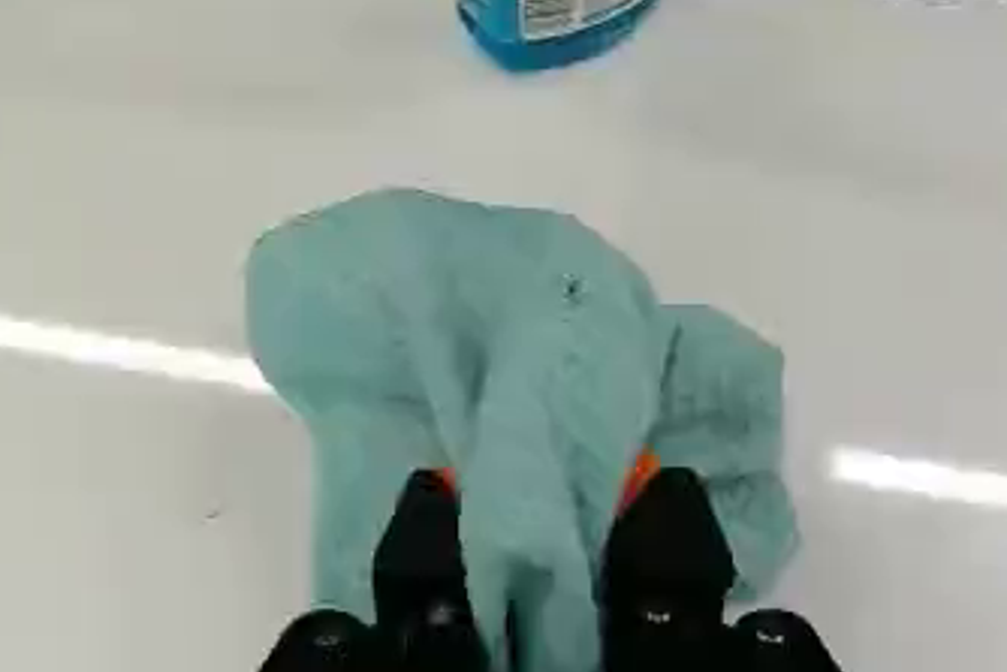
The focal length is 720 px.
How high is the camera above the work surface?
It's 0.260 m up.

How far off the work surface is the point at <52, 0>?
It's 0.000 m up.

